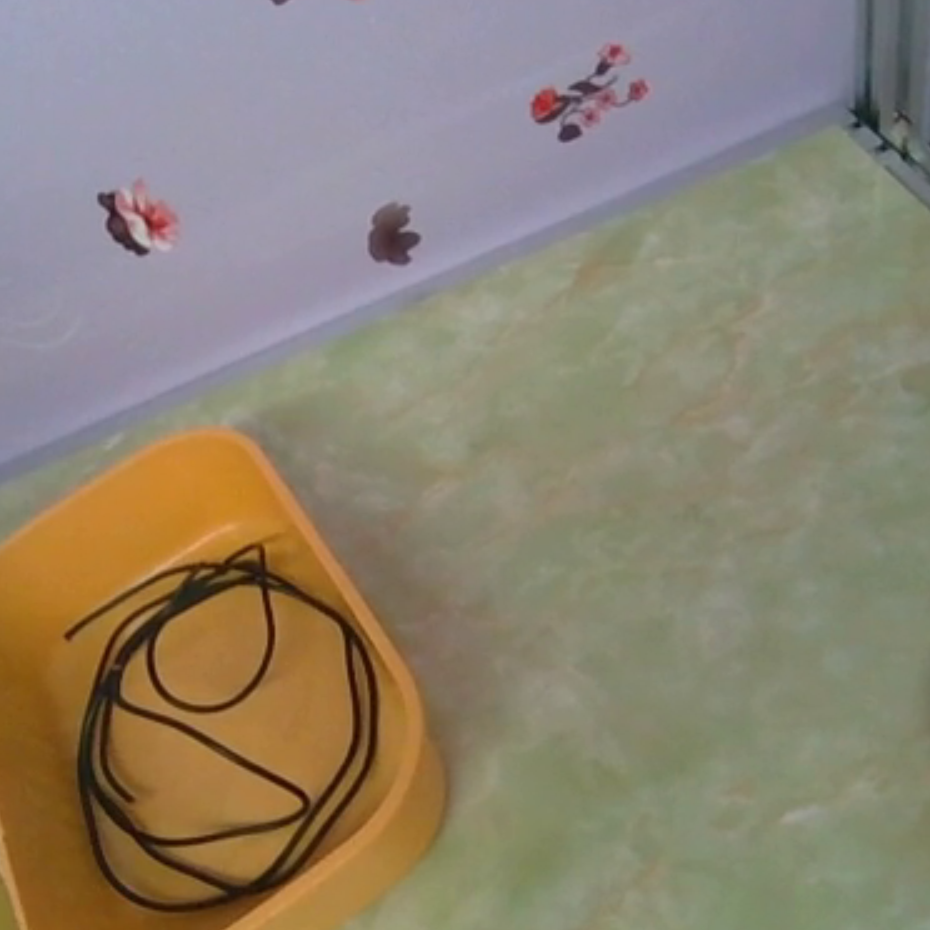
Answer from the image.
Which side, left or right, should the arm veer to avoid clipping the orange bin at pixel [1, 676]?
[1] right [2] left
-> 1
Would it be wrong to say the part of the orange bin at pixel [1, 676] is in the left half of the picture?
[1] no [2] yes
-> 1
